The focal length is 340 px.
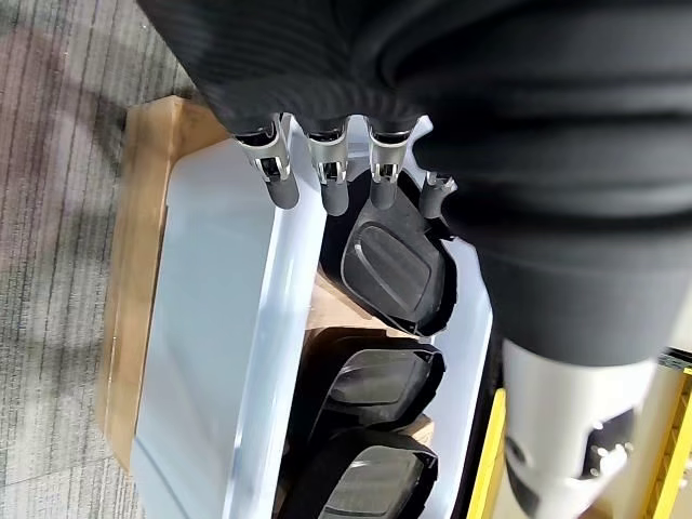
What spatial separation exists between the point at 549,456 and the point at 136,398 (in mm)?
448

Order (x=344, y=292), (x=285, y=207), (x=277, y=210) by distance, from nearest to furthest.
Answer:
(x=285, y=207), (x=277, y=210), (x=344, y=292)

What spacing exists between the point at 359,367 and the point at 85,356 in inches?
16.25

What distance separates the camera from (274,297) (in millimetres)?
189

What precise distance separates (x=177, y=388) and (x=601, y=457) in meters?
0.340

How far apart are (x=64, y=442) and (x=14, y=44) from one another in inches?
20.42

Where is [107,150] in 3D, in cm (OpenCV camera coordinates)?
(-32.7, -17.1, 45.1)

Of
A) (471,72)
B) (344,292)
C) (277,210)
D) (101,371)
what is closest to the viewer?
(471,72)

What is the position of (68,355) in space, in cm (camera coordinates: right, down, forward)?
(-39.7, 10.7, 47.1)

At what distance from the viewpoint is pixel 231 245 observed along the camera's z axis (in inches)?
10.18

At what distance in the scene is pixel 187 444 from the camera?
294mm

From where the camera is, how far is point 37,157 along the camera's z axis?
40.5 cm

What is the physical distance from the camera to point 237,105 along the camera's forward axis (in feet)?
0.292

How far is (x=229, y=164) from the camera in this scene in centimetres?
28.2

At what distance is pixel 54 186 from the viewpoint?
42.2 cm

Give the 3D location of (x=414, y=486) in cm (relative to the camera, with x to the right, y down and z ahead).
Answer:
(7.9, 26.6, 43.4)

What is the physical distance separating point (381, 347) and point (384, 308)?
0.142 feet

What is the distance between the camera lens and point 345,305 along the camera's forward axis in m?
0.331

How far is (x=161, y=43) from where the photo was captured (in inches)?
18.31

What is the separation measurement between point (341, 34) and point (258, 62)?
2.2 cm

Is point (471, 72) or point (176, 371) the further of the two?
point (176, 371)

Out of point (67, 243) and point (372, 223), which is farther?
point (67, 243)

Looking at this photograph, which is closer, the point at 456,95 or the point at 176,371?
the point at 456,95
